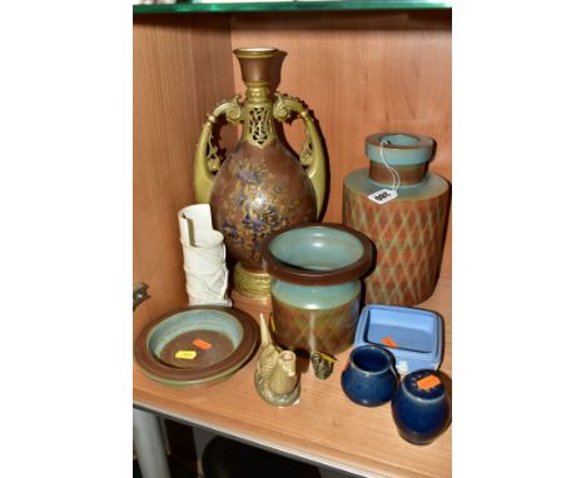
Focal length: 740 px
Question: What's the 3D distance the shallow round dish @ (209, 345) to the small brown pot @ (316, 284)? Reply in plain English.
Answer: The distance is about 6.9 inches.

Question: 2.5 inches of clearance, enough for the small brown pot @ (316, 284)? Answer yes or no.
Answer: no

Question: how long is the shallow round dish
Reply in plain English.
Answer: around 5.9 inches

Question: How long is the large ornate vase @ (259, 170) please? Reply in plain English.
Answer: My estimate is 12.1 inches.

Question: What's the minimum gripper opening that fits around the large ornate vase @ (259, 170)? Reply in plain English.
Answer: Around 6.4 inches, I'd say.

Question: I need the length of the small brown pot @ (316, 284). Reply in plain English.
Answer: Roughly 5.9 inches at its longest.

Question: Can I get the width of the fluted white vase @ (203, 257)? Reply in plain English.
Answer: Looks like 2.1 inches.

